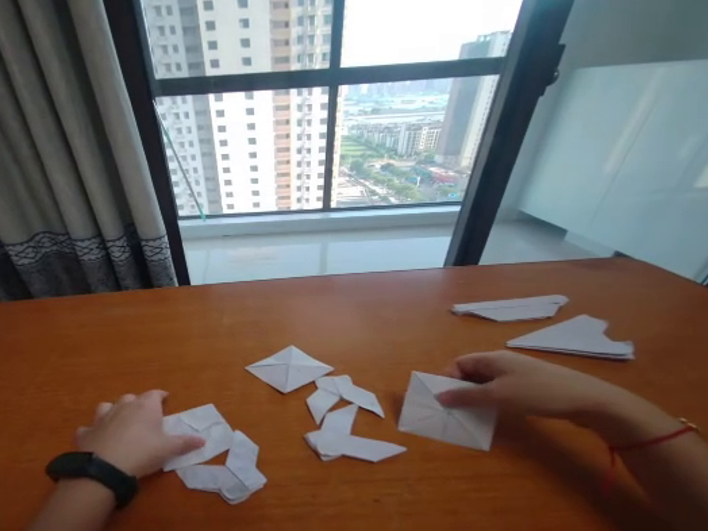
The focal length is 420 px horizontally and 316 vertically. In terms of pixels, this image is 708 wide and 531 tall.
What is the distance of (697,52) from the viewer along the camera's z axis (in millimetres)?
2597

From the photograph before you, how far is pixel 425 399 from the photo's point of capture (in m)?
0.40

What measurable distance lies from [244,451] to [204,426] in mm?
55

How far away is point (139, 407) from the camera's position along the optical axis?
11.81 inches

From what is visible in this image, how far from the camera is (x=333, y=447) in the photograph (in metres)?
0.36

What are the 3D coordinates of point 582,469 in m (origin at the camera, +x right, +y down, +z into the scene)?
(0.177, 0.219, 0.378)

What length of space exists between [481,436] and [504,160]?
1.15m

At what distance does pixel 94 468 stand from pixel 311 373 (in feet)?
0.85

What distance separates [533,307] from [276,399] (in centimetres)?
39.0

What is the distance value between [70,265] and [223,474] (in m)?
1.01

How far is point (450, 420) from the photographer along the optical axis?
388 mm

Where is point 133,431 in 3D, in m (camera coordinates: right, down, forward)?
(-0.165, 0.166, 0.272)

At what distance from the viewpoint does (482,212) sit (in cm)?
145.1

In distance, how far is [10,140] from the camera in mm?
775

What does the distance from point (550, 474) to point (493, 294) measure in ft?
1.11

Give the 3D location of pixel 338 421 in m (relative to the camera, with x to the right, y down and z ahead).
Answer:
(-0.016, 0.198, 0.394)

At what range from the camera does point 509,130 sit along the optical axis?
1.29 metres

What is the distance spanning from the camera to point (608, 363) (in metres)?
0.52
